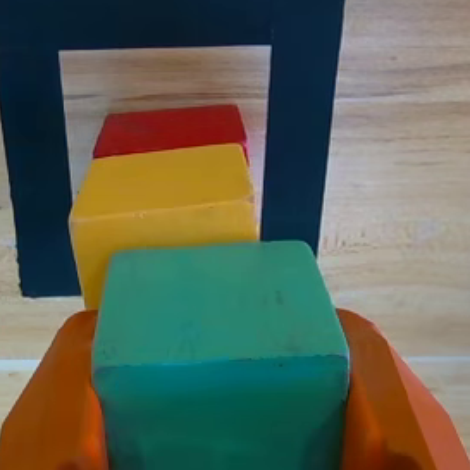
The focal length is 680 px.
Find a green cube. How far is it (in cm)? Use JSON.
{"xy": [221, 358], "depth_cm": 10.9}
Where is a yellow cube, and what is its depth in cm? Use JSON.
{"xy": [191, 195], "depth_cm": 14.2}
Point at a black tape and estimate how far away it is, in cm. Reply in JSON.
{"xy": [38, 14], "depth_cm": 19.3}
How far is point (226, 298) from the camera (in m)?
0.121
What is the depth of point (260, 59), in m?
0.199
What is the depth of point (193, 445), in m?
0.117
